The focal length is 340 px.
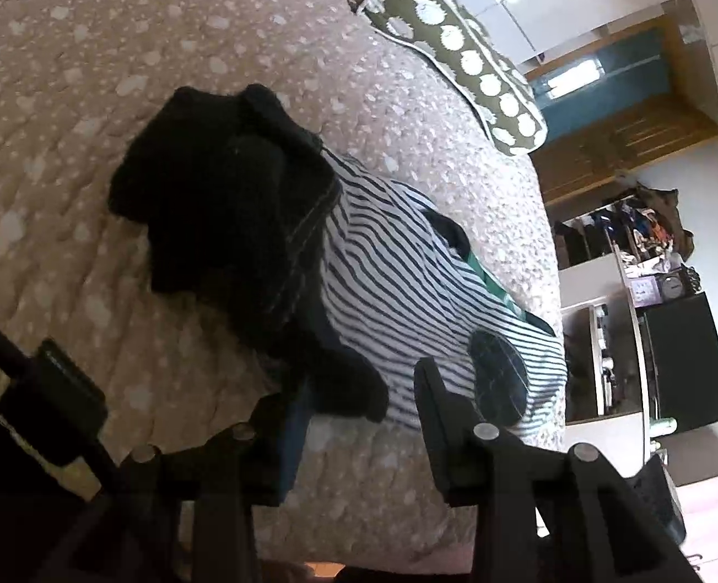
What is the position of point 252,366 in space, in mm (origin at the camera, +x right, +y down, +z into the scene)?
(-46, 32, 139)

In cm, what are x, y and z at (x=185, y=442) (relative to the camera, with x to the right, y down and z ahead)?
(-6.9, 6.0, 11.2)

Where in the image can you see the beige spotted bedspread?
(93, 46)

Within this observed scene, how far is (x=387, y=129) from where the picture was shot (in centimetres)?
26.5

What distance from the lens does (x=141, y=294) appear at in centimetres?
11.0

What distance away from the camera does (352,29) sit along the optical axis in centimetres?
29.2

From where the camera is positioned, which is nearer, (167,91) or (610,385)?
(167,91)

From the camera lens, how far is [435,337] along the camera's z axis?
222mm

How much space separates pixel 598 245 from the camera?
1.799 metres

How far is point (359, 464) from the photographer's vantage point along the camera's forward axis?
166mm

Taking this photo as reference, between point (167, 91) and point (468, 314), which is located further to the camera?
point (468, 314)

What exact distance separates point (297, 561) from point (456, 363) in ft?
0.550

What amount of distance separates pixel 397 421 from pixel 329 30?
340mm

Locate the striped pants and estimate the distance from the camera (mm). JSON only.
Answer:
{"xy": [413, 294], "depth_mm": 215}

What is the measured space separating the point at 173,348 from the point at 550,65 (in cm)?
304.8

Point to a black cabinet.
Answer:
[688,360]

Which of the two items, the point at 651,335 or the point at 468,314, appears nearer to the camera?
the point at 468,314

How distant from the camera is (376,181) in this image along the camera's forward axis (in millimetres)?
212

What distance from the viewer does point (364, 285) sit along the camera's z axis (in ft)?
0.618

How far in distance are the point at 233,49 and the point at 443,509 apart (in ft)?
1.140
